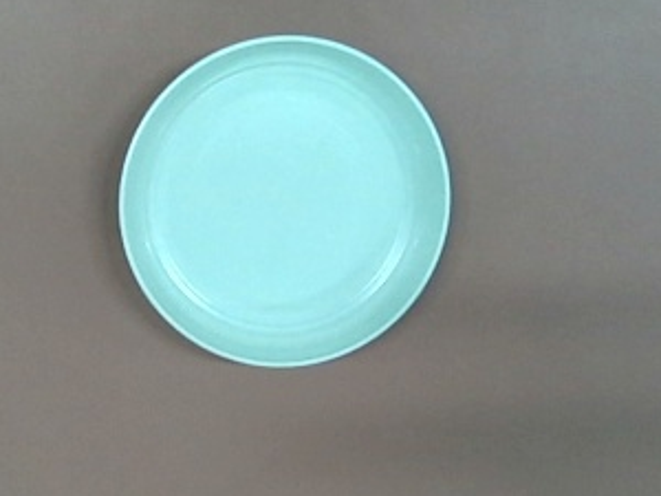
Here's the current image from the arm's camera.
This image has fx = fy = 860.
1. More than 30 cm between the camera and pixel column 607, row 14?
Yes.
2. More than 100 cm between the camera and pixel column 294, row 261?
No.
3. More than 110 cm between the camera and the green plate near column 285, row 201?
No.
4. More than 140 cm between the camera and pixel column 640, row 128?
No.
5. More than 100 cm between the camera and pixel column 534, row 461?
No.
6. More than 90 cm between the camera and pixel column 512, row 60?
No.
